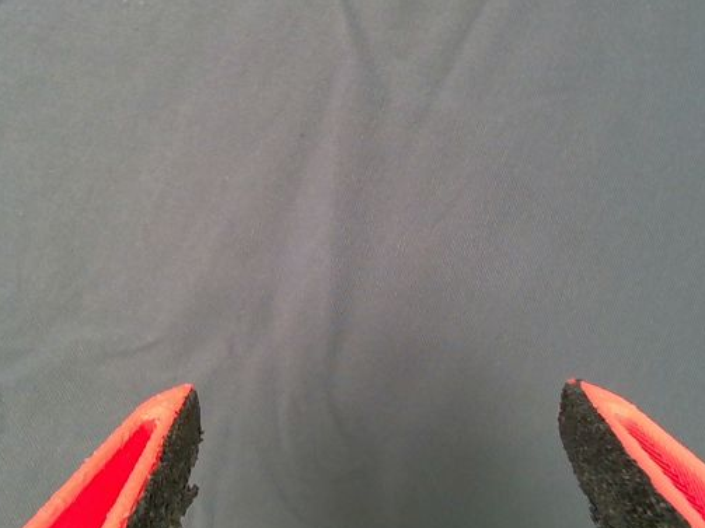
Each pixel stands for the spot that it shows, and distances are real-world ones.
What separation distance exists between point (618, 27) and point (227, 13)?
0.155 meters

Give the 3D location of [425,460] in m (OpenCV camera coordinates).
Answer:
(0.029, 0.079, 0.216)

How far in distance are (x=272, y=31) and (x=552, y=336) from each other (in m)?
0.162

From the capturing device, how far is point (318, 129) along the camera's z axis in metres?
0.203

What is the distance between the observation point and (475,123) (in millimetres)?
214

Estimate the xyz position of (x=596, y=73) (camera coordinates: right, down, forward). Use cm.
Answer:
(9.8, -7.7, 22.2)

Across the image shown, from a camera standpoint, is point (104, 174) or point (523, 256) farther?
point (523, 256)

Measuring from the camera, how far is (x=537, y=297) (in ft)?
0.727

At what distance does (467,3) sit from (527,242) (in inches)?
3.78

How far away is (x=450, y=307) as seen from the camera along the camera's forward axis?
215 millimetres

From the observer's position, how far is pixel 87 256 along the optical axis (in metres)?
0.190

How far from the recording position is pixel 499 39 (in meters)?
0.214

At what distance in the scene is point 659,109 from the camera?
0.745 feet

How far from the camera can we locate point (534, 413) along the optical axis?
22.3 cm

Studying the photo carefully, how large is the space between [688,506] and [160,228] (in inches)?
6.87

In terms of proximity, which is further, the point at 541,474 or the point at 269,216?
the point at 541,474

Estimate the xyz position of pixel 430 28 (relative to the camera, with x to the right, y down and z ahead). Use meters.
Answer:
(0.030, -0.090, 0.209)

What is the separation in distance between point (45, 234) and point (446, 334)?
0.504ft

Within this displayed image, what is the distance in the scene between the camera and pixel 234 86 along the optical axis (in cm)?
19.7

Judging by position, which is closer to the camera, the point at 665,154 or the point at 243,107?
the point at 243,107

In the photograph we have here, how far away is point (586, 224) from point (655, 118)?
53 mm
